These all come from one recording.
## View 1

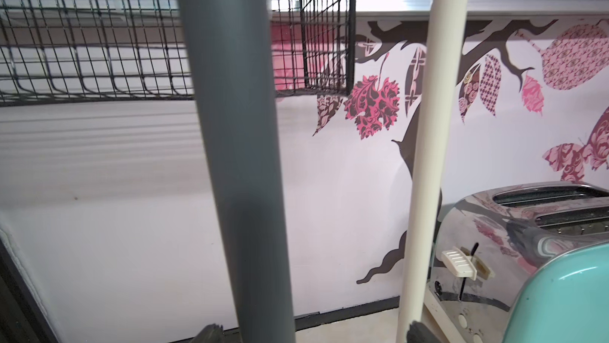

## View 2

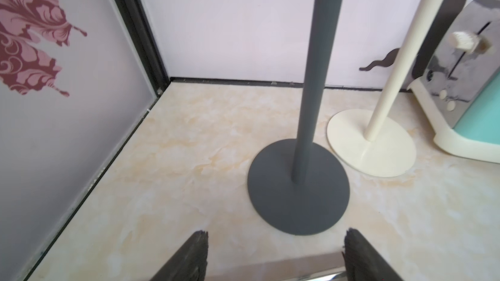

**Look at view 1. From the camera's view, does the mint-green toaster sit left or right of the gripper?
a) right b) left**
a

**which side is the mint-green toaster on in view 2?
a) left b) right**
b

